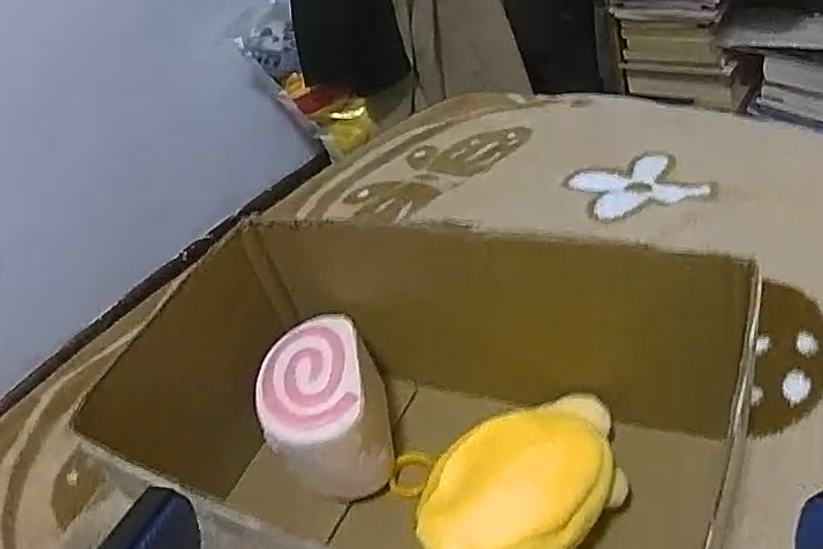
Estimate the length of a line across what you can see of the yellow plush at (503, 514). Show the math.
Physical size: about 8.5 cm
Opposite edges: (418, 537), (626, 482)
Size in pixels = sqrt((626 - 418)^2 + (537 - 482)^2) = 215 px
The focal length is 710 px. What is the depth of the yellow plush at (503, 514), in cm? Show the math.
Distance = focal length * physical size / size in pixels = 710 * 8.5 / 215 = 28.1 cm
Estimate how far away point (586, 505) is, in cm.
26.0
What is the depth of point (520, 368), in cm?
33.2
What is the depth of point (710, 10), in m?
1.056
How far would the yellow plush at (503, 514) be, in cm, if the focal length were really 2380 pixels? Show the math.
Distance = focal length * physical size / size in pixels = 2380 * 8.5 / 215 = 94.1 cm
